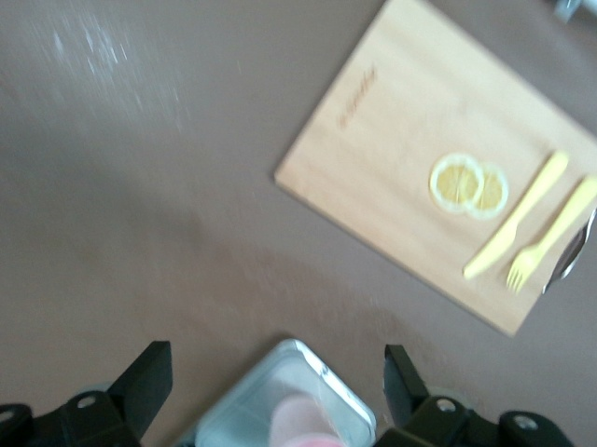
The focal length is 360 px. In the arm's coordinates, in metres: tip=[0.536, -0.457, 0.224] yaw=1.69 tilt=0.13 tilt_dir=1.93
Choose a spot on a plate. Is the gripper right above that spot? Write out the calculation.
Plate: pixel (233, 414)
Going straight down, the gripper lands at: (265, 274)
Error right in the picture ≈ -0.036 m
Error up in the picture ≈ -0.140 m
Picture right, in the arm's axes = (cos(yaw), sin(yaw)) = (cos(1.69), sin(1.69)) = (-0.119, 0.993)
Picture up, in the arm's axes = (-sin(yaw), cos(yaw)) = (-0.993, -0.119)
Move = error right * picture right + error up * picture up = -0.036 * (-0.119, 0.993) + (-0.140) * (-0.993, -0.119) = (0.143, -0.019) m
Goal = tip + move = (0.536, -0.457) + (0.143, -0.019) = (0.679, -0.476) m
Distance to move = sqrt(0.143^2 + (-0.019)^2) = 0.144 m
Lined up (within 0.02 m)? 0.144 >= 0.02, so no
